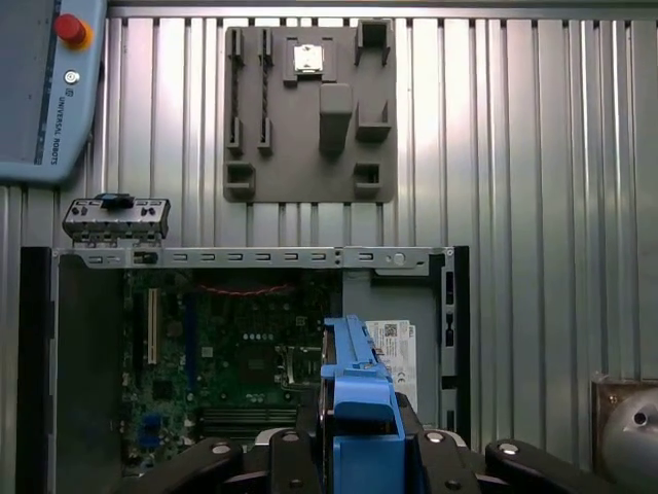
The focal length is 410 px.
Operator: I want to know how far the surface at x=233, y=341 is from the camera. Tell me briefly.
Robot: 18.7 inches, roughly.
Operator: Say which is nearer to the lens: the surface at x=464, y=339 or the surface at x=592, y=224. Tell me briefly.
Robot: The surface at x=464, y=339 is nearer.
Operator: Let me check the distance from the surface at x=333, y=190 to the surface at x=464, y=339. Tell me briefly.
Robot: Roughly 9.7 inches.
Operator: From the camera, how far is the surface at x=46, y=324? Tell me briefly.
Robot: Looks like 12.7 inches.
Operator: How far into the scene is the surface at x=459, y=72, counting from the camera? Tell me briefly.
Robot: The camera is 20.1 inches from the surface at x=459, y=72.
